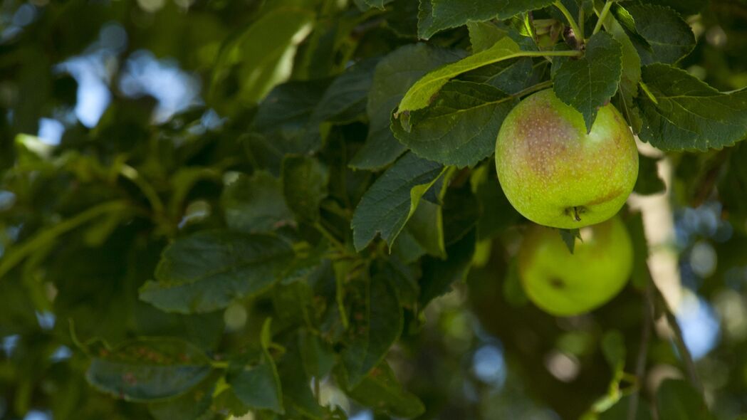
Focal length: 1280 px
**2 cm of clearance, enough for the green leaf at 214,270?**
No.

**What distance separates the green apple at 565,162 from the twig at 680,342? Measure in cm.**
30.5 cm.

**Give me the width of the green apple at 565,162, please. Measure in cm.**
6.0 cm.

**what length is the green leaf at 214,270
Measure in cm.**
8.5 cm.

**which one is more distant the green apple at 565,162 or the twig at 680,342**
The twig.

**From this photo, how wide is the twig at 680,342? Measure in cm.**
0.6 cm.

